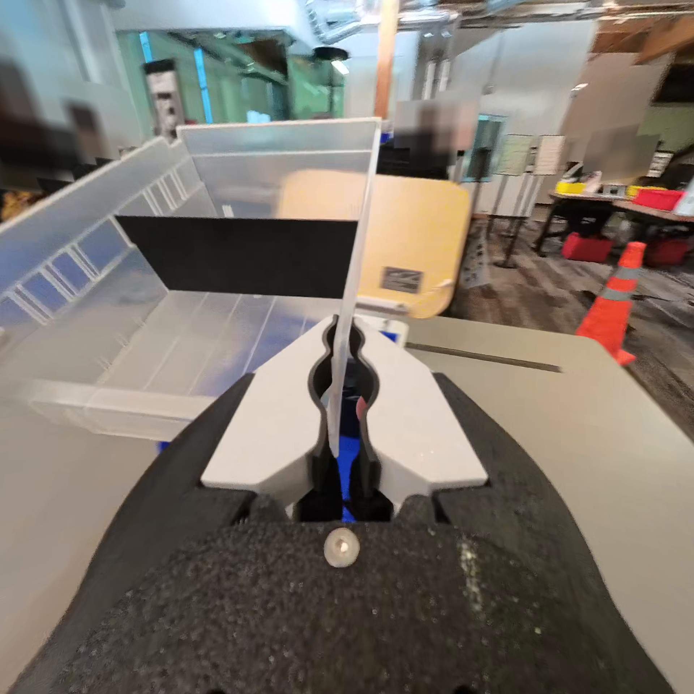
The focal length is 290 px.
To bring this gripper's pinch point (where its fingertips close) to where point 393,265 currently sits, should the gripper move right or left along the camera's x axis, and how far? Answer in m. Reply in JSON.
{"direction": "right", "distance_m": 0.084}

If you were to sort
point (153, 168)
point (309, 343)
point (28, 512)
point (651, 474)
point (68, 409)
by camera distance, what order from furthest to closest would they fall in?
1. point (651, 474)
2. point (28, 512)
3. point (153, 168)
4. point (68, 409)
5. point (309, 343)

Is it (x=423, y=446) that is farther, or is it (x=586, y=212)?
(x=586, y=212)

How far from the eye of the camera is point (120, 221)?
231mm

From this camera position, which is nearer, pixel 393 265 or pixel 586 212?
pixel 393 265

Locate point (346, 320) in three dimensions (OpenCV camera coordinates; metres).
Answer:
(0.000, -0.012, 0.128)

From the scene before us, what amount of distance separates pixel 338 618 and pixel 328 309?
8.82 inches

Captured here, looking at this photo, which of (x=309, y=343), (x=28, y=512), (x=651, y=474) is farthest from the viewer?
(x=651, y=474)

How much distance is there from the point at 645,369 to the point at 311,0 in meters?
5.466

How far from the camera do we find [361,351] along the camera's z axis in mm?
106

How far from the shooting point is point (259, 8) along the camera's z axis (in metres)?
3.920

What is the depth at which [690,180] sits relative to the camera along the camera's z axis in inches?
130.87

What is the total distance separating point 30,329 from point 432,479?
243 millimetres

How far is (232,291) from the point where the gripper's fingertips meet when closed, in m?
0.160

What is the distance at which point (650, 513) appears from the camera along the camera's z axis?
0.349 metres

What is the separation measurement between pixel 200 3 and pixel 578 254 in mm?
6116

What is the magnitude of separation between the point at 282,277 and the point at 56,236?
14.8 cm

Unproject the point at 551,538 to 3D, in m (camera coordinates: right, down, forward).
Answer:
(0.038, 0.036, 0.054)

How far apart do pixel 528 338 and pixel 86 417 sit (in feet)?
2.552

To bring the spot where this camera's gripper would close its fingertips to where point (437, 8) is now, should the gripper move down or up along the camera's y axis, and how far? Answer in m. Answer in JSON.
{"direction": "up", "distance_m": 4.237}

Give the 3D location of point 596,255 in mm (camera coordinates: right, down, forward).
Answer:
(3105, -1143, 3616)

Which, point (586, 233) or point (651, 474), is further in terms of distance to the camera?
point (586, 233)

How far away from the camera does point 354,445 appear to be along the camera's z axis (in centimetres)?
41.1

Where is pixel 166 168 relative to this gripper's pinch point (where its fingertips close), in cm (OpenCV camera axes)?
(-17.3, -15.7, 12.8)

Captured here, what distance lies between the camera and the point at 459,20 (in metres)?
4.079

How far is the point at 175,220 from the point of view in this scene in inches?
8.63

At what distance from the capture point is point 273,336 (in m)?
0.243
